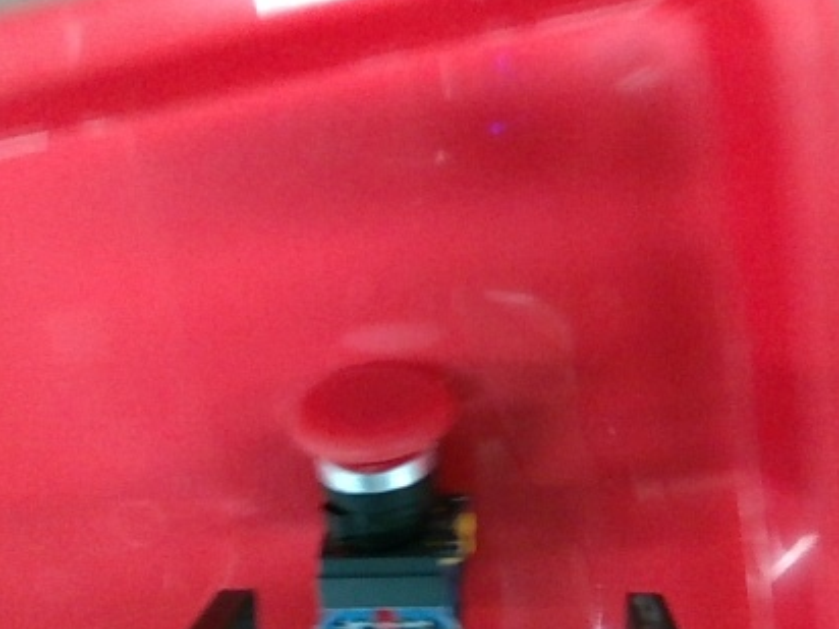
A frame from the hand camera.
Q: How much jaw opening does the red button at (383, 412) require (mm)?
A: 41
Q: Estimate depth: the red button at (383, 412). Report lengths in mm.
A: 203
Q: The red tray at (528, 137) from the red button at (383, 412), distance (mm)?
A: 78
